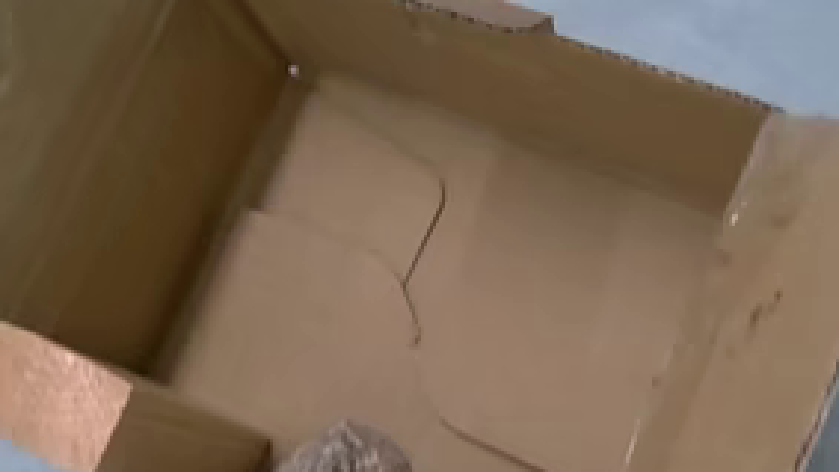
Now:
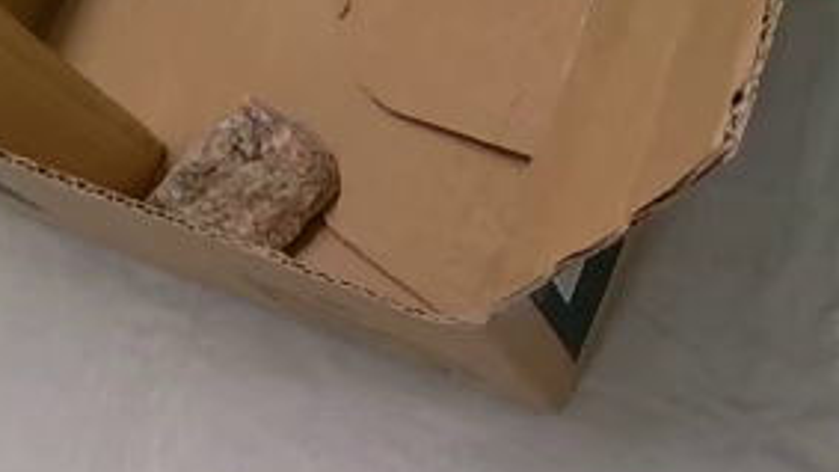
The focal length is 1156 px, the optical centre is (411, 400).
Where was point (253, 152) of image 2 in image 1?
[348, 471]
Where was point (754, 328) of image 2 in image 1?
out of view
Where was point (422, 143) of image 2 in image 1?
[478, 457]
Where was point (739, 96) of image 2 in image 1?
out of view
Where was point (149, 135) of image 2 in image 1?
[257, 434]
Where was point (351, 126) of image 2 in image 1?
[421, 436]
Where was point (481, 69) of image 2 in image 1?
[525, 400]
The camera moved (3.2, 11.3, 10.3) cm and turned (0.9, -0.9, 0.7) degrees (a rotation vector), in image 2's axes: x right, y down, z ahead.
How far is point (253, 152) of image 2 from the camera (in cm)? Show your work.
In image 1: (348, 471)
Lens distortion: small
Without the rotation = (348, 471) rotated by (-0.9, 0.9, -0.7) degrees = (367, 490)
Shift in y = 490 - 152 = 338 px
Pixels from centre = 490 - 400 = 90 px
Depth = (focal length * move down - pixels from centre * move ahead) / shift = (1156 * 11.3 - 90 * 10.3) / 338 = (13062.8 - 927) / 338 = 12135.8 / 338 = 35.9 cm
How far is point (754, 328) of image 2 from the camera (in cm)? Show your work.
In image 1: out of view, so can't triangulate
Depth: about 33.2 cm
